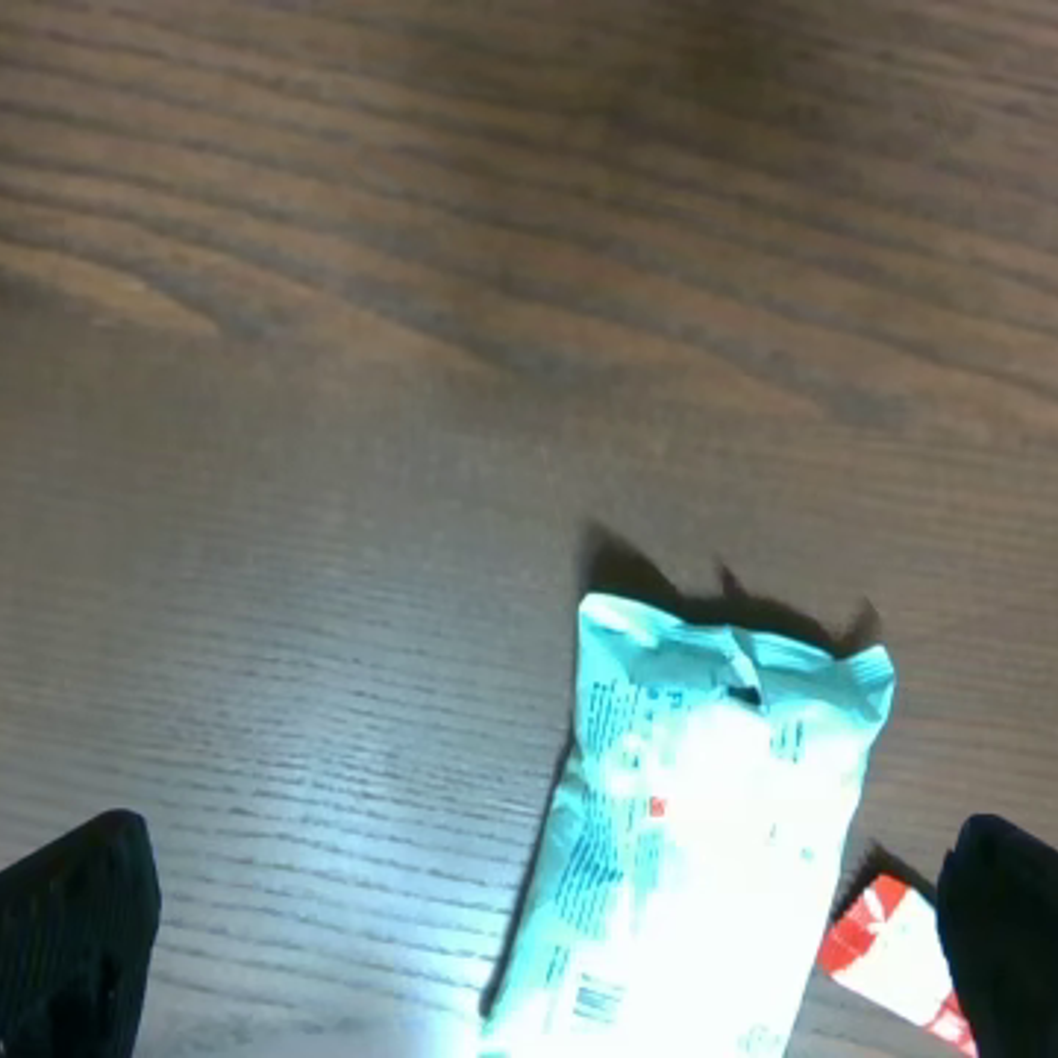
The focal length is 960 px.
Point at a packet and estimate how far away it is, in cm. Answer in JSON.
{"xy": [727, 721], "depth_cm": 23.3}
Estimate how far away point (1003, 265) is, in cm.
25.2
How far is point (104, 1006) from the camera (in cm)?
8.8
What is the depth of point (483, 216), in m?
0.249
